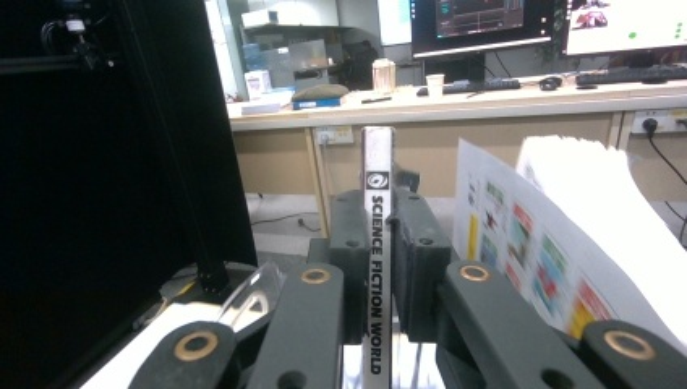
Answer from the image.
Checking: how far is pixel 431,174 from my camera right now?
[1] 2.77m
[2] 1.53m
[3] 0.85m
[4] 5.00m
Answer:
[2]
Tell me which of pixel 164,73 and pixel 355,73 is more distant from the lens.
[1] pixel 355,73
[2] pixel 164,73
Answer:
[1]
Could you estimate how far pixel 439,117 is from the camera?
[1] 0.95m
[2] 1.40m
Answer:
[2]
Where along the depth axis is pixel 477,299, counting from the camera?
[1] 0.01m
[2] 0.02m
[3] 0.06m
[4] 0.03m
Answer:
[3]
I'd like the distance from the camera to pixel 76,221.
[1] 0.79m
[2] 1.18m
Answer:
[2]
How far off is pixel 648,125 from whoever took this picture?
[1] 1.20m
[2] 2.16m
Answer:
[1]
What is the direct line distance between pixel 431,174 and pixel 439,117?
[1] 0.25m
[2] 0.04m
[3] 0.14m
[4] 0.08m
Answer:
[1]
